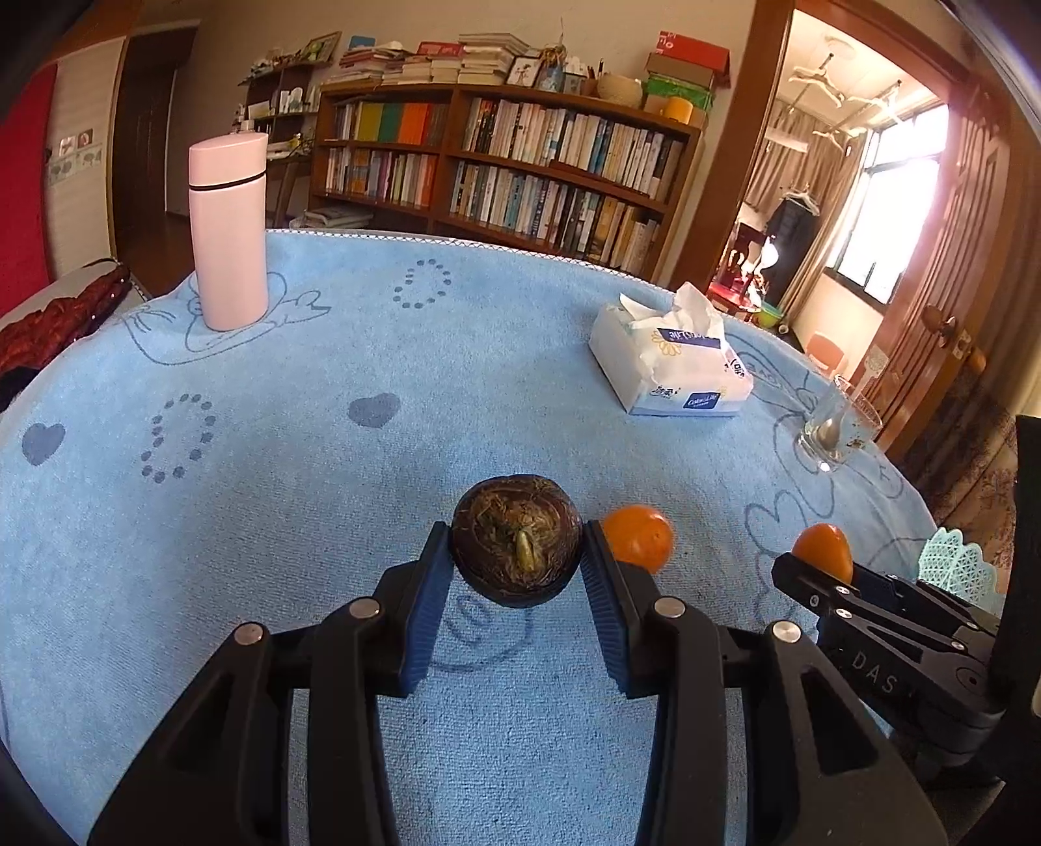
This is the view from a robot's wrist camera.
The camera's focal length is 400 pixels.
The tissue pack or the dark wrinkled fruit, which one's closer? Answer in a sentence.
Of the dark wrinkled fruit and the tissue pack, nearest the camera position is the dark wrinkled fruit.
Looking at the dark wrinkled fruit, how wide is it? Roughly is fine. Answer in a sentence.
To fit around the dark wrinkled fruit, the fingers should spread 36 millimetres.
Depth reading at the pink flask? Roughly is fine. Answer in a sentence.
From the lens, the pink flask is about 174 millimetres away.
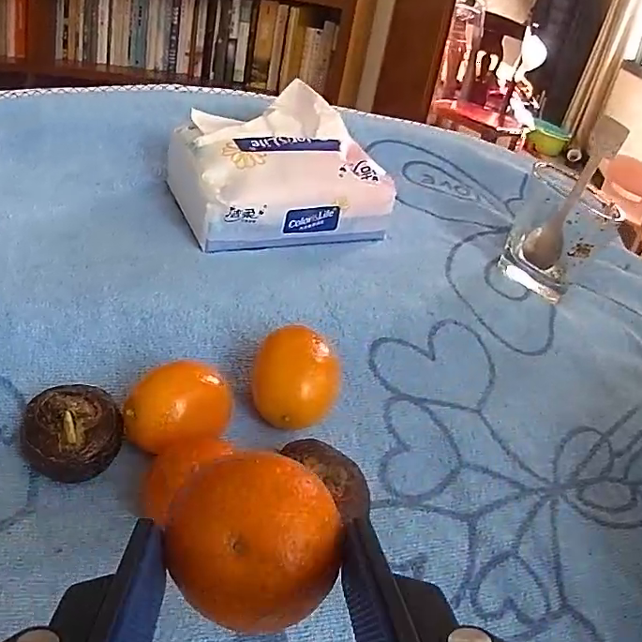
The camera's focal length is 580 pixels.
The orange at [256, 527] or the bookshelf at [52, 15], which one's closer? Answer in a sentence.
Of the bookshelf at [52, 15] and the orange at [256, 527], nearest the camera position is the orange.
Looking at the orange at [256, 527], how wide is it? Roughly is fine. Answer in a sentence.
To fit around the orange at [256, 527], the fingers should spread 36 millimetres.
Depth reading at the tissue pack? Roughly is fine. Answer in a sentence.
From the lens, the tissue pack is about 315 millimetres away.
